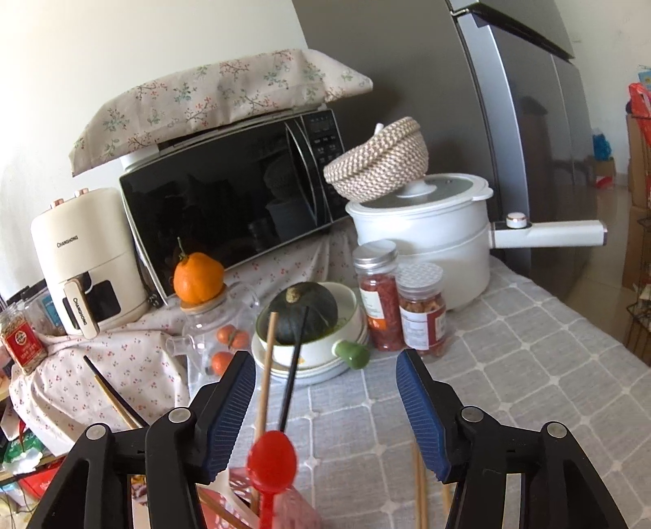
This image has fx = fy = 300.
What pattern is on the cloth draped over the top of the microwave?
Small flowers and leafy sprigs
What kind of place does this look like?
It looks like a home kitchen area with a cloth-covered table.
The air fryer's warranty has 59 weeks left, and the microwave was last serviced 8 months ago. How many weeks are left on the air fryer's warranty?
The air fryer's warranty has 59 weeks left.
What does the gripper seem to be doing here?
It seems to be reaching toward the utensils at the front of the table with its jaws open and empty.
Looking at this photo, is the spot at pixel [250, 241] farther from the camera than the basket at [292, 512]?
yes
For my depth test, please say which of the spot at pixel [392, 369] and the red spoon at [271, 455] is the farther object.
the spot at pixel [392, 369]
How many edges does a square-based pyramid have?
Eight edges
